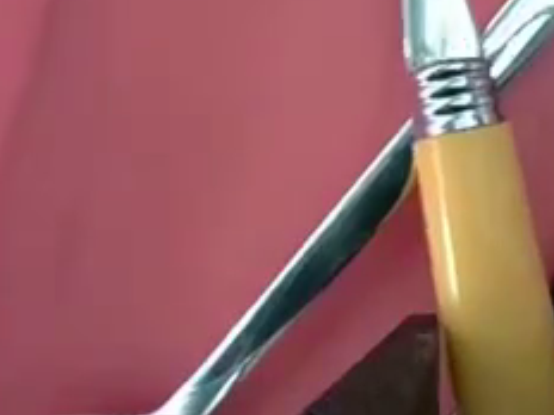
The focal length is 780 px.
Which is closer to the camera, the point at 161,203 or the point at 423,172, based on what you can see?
the point at 423,172

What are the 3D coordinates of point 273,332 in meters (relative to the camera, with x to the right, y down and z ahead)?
(0.000, 0.018, 0.116)

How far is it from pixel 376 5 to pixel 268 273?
0.04 metres

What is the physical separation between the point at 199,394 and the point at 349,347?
0.92 inches

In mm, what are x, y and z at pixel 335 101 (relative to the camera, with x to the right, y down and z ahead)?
(9, -15, 113)

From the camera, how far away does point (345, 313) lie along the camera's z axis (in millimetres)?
115

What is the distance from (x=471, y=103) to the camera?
99 mm

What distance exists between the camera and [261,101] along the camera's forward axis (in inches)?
4.53

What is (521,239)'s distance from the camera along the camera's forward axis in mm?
96

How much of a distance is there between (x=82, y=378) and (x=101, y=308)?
0.037 feet

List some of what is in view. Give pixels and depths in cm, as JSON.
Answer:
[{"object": "yellow handle", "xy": [474, 275], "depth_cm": 9.5}, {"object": "plain metal spoon", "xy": [392, 177], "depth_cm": 10.9}]

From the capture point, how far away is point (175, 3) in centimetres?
11.6

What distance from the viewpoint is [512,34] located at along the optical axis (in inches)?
4.01

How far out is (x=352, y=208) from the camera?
0.365 ft

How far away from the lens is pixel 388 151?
0.360 feet

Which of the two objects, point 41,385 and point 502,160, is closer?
point 502,160

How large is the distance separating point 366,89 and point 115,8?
38mm
